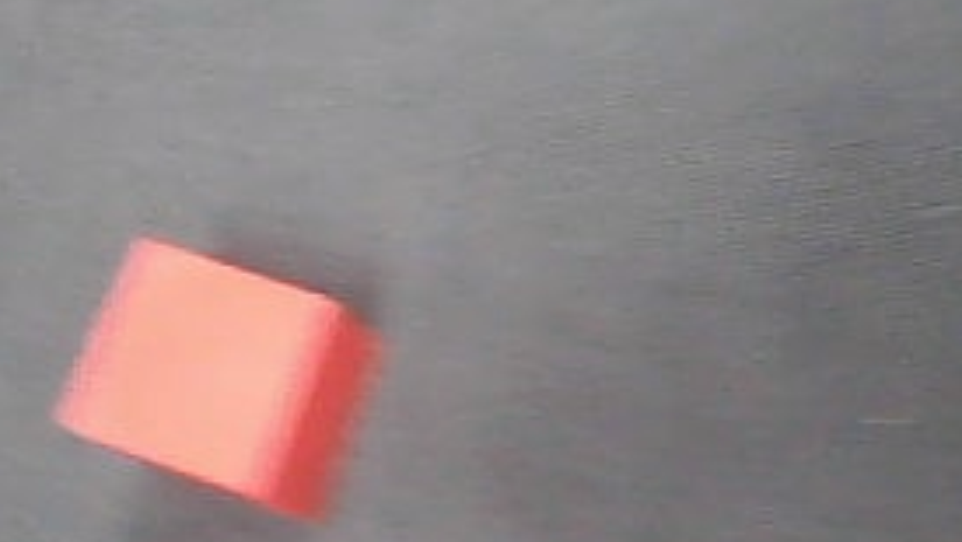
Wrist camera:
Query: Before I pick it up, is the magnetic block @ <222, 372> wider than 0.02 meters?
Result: yep
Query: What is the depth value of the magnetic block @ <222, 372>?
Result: 28.6 centimeters
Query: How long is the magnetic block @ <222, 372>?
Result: 4.8 centimeters
